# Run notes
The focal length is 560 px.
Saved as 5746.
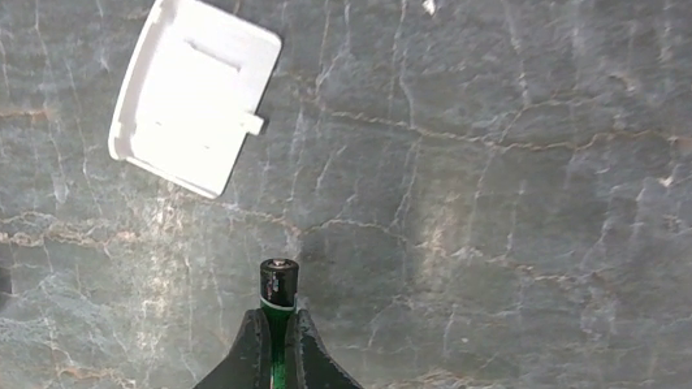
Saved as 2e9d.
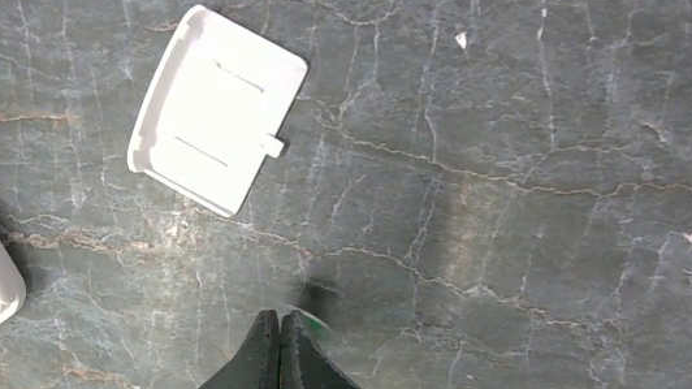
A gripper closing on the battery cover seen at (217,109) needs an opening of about four centimetres.
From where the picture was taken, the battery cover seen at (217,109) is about sixteen centimetres away.
